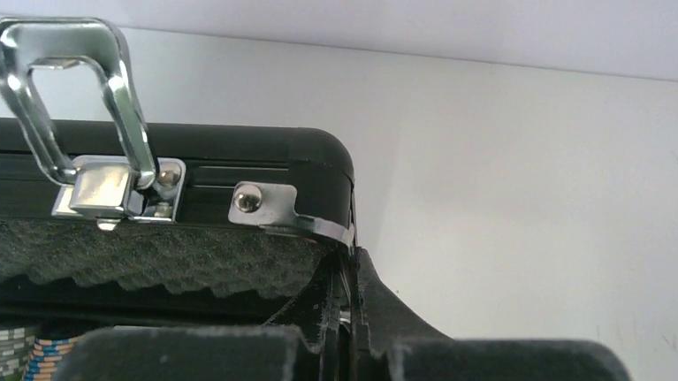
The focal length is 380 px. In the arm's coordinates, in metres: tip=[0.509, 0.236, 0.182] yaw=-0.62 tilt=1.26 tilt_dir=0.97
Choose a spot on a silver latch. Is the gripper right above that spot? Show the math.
Silver latch: pixel (105, 186)
Spot straight below the gripper: (346, 255)
Gap right in the image ≈ -0.063 m
Gap up in the image ≈ 0.006 m
Image right, in the arm's axes = (cos(yaw), sin(yaw)) = (cos(-0.62), sin(-0.62)) = (0.814, -0.581)
Image up, in the arm's axes = (-sin(yaw), cos(yaw)) = (0.581, 0.814)
Move = gap right * image right + gap up * image up = -0.063 * (0.814, -0.581) + 0.006 * (0.581, 0.814) = (-0.048, 0.041) m
New position = tip + move = (0.509, 0.236) + (-0.048, 0.041) = (0.461, 0.277) m
Length of the move = sqrt((-0.048)^2 + 0.041^2) = 0.063 m
Lined up (within 0.02 m)? 0.063 >= 0.02, so no
